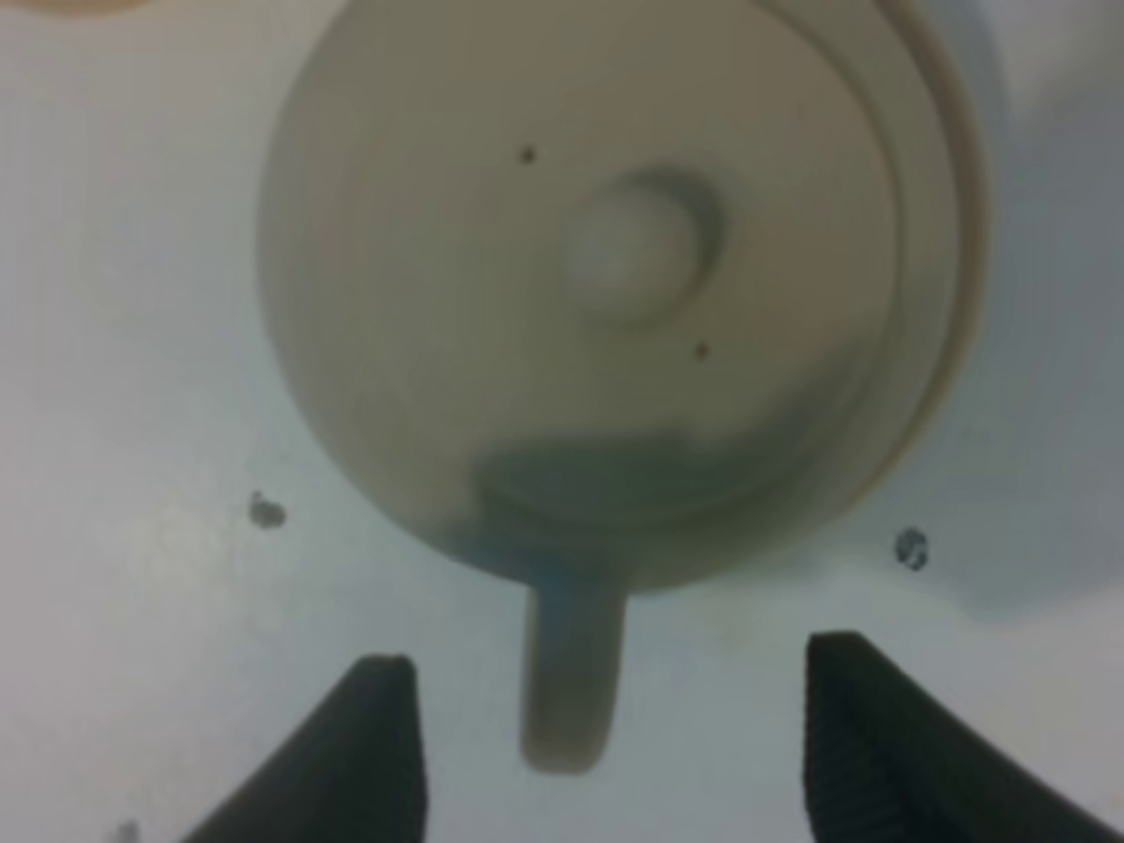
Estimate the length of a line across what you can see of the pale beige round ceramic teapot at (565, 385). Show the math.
Real size ≈ 11.1 cm
Opposite edges: (292, 385), (943, 385)
Size in pixels = 943 - 292 = 651 px
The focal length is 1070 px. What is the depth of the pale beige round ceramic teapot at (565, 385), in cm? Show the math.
Depth = focal length · real size / size in pixels = 1070 · 11.1 / 651 = 18.2 cm
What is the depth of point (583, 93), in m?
0.170
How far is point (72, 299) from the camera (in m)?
0.186
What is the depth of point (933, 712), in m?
0.097
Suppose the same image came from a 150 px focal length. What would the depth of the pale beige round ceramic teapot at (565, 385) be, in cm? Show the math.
Depth = focal length · real size / size in pixels = 150 · 11.1 / 651 = 2.6 cm
